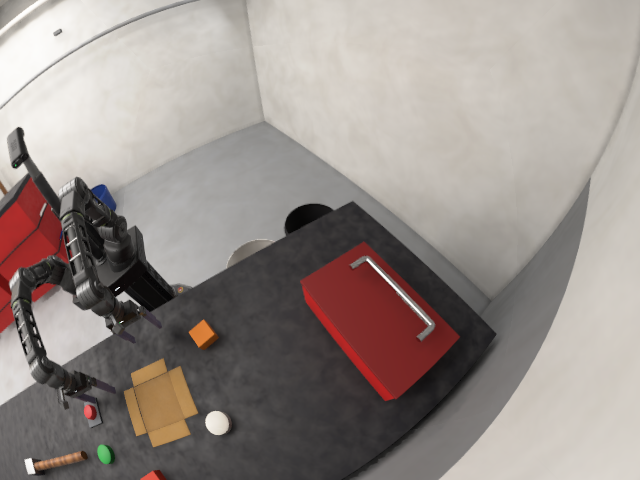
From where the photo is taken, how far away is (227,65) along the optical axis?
2813mm

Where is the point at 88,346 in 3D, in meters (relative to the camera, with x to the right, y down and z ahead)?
(-2.112, 0.972, 1.450)

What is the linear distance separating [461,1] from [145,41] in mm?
3383

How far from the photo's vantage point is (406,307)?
592 millimetres

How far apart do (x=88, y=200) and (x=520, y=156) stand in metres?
1.901

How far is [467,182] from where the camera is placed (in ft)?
4.659

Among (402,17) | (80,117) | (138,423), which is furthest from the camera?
(80,117)

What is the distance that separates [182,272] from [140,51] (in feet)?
9.387

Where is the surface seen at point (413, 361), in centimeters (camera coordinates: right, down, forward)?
(21.4, 27.9, 50.3)

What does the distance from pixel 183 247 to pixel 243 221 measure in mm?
639

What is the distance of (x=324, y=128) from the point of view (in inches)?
99.39

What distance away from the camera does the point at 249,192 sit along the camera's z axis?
2581mm

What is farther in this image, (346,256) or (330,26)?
(330,26)

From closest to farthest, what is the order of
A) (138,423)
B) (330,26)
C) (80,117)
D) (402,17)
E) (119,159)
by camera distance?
(138,423) → (402,17) → (330,26) → (80,117) → (119,159)

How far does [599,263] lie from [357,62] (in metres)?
2.004

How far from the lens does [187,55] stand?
238.1 cm

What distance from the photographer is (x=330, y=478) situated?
0.426 meters

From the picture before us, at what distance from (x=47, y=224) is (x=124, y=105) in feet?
5.928

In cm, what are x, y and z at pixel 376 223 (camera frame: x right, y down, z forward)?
(21.8, -6.4, 95.4)

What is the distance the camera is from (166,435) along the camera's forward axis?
0.471 m

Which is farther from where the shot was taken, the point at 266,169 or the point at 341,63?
the point at 266,169

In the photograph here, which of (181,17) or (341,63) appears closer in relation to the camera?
(341,63)

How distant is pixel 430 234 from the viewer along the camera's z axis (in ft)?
6.470
